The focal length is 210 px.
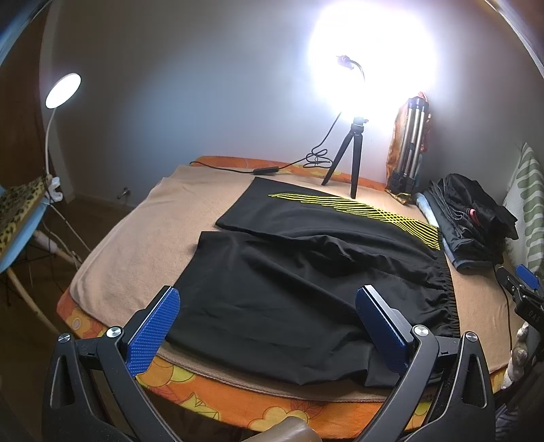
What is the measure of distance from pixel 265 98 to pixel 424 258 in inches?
22.34

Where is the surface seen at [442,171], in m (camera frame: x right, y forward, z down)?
(0.579, 0.491, -0.179)

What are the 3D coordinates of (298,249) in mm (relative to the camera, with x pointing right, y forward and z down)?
(48, 318, 36)

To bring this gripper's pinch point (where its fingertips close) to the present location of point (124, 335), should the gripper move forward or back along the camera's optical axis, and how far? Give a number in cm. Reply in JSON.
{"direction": "back", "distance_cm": 7.1}

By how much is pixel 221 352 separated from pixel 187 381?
0.184 feet

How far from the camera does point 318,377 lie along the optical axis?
0.174 metres

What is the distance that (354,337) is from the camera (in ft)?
0.697

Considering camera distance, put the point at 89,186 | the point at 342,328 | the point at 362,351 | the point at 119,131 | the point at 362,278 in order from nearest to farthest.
the point at 362,351
the point at 342,328
the point at 362,278
the point at 119,131
the point at 89,186

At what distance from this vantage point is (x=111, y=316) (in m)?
0.215

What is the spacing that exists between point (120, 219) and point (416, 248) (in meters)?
1.177

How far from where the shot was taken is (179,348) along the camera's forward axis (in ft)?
0.656

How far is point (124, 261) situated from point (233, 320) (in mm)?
216

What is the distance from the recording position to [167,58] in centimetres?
46.9

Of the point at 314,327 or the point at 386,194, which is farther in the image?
the point at 386,194

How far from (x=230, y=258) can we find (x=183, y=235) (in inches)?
4.30

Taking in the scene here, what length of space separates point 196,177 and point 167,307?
0.486 metres

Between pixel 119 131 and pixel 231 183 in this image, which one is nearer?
pixel 231 183

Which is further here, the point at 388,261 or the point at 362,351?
the point at 388,261

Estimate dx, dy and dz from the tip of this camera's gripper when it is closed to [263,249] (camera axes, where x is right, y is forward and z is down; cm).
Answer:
(-0.5, 19.8, 0.3)

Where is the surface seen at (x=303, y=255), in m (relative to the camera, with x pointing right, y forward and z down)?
(0.055, 0.313, 0.046)

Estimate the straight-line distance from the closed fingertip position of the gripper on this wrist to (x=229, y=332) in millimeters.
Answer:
133

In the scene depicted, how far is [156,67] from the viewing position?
49.3 centimetres

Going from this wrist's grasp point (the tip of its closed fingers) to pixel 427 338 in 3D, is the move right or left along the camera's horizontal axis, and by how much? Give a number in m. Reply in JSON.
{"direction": "right", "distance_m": 0.060}

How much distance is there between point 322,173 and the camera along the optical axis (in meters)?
0.593

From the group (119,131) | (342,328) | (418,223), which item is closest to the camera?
(342,328)

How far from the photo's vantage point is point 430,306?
242mm

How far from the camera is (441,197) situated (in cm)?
41.8
